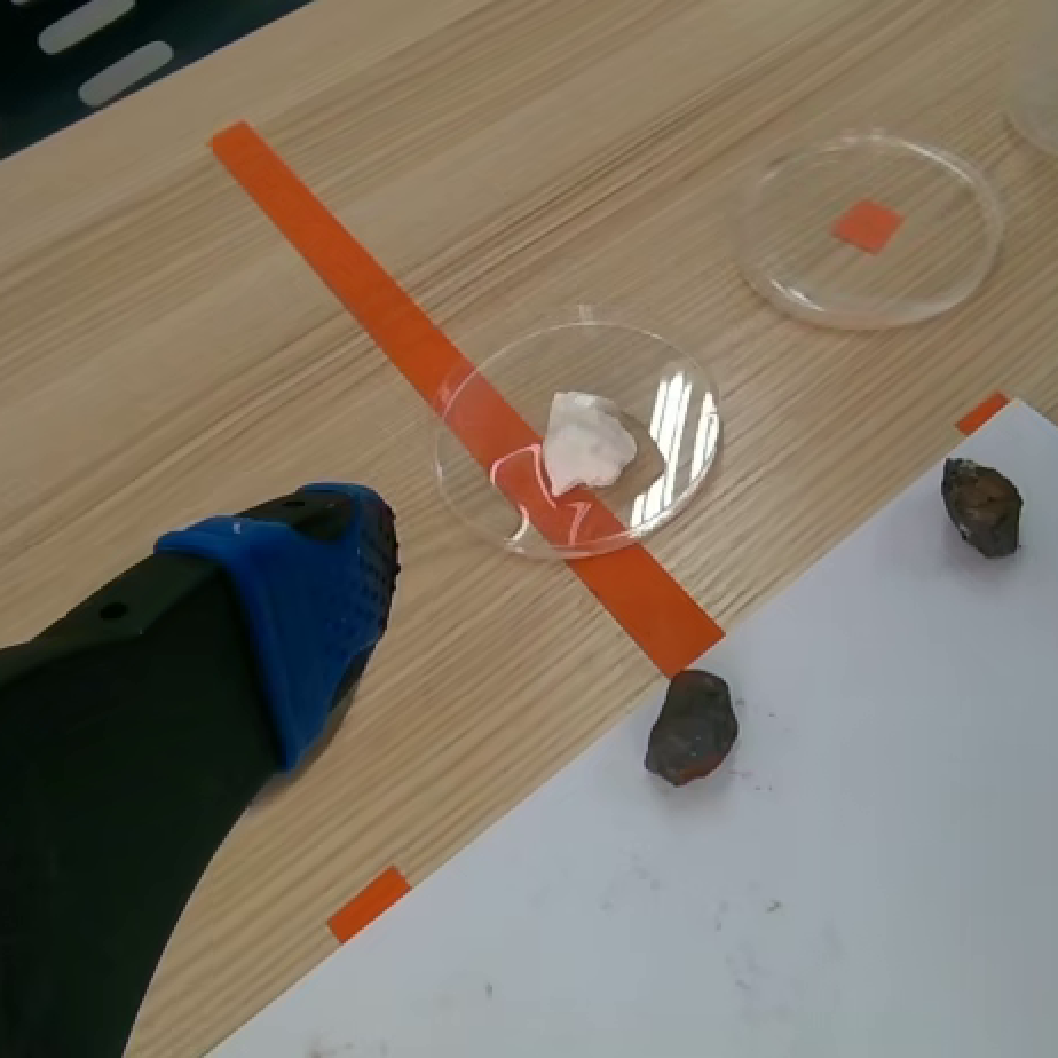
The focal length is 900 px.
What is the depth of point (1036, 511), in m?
0.253
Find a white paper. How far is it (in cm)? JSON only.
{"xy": [944, 853], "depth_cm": 21.0}
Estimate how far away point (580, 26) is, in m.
0.401
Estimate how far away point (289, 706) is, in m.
0.094
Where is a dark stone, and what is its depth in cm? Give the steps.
Position in the image: (695, 727)
Opposite edges: (673, 783), (716, 678)
Size in the image = √((716 − 673)² + (783 − 678)²) = 113 px
Real size ≈ 2.7 cm
Depth = focal length × real size / size in the image = 900 × 2.7 / 113 = 21.5 cm
